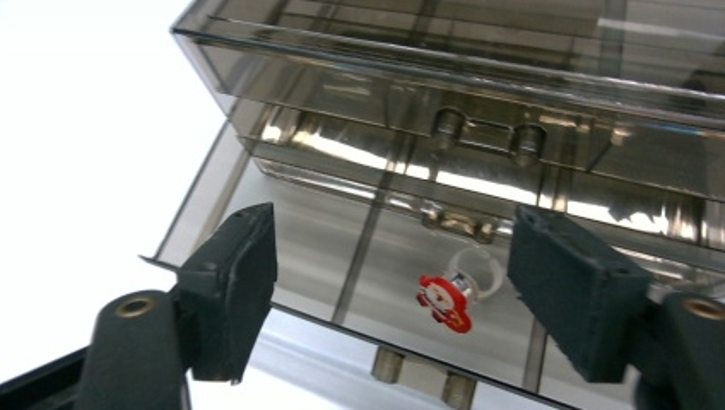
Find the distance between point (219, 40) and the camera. 13 centimetres.
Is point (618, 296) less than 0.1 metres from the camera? Yes.
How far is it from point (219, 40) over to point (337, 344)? 14 centimetres.
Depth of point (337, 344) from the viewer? 18 centimetres.
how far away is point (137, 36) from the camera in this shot 30 centimetres.
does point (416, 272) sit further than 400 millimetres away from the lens No.
